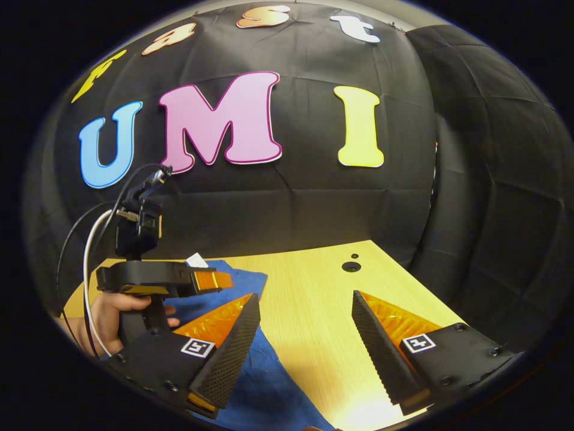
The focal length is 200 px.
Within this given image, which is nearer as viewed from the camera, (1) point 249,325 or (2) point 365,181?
(1) point 249,325

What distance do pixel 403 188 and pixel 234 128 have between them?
626 mm

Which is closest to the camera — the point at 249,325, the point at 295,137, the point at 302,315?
the point at 249,325

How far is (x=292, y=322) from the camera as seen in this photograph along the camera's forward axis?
334mm

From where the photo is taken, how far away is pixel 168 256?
609 millimetres

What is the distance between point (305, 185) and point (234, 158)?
0.748 feet

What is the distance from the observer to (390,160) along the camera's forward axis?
1.877 feet

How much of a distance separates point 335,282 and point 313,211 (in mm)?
264

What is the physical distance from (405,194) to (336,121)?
1.341 feet

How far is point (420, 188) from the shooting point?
0.638m

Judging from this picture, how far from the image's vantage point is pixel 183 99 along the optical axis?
40.2 centimetres

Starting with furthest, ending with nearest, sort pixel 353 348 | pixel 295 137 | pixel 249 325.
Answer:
pixel 295 137 > pixel 353 348 > pixel 249 325

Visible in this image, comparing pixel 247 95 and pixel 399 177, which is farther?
pixel 399 177

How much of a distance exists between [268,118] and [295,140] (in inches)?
4.26

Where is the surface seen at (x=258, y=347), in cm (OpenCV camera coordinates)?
(-5.5, 26.1, 25.8)

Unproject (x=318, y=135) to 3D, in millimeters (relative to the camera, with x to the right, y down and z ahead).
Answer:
(88, -265, 510)

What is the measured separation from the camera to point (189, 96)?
40.0 centimetres

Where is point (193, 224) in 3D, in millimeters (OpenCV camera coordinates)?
(-306, 30, 572)

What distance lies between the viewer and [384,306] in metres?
0.101

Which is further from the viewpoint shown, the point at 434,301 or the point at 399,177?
the point at 399,177

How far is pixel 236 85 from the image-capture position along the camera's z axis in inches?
16.13

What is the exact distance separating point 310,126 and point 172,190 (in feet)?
1.532

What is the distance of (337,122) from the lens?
0.502 meters
